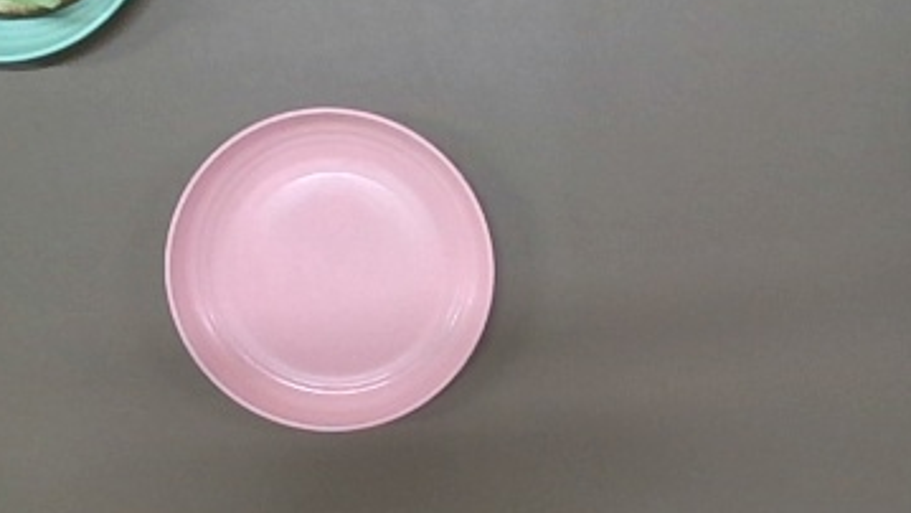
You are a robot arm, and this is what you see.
### The pink plate width in centimeters? Roughly is fine. Digits only.
20

### what depth is the pink plate at
I need it in centimeters. Roughly is fine. Digits only.
62

